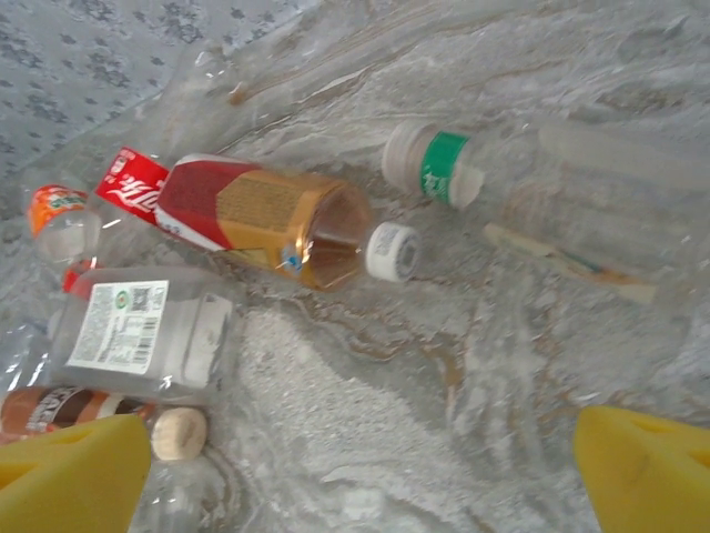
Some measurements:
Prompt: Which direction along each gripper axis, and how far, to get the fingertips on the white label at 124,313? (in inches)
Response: left: 6.2 in; down: 3.2 in; forward: 7.2 in

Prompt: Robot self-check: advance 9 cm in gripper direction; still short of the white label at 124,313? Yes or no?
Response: yes

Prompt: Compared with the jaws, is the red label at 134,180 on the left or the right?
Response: left

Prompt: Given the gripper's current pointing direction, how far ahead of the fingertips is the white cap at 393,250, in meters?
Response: 0.131 m

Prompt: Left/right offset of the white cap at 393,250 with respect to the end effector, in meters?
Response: right: 0.018 m

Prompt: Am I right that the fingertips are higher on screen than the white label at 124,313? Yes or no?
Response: no

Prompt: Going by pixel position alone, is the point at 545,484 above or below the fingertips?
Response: below

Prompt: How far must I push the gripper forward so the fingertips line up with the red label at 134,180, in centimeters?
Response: 26.9 cm

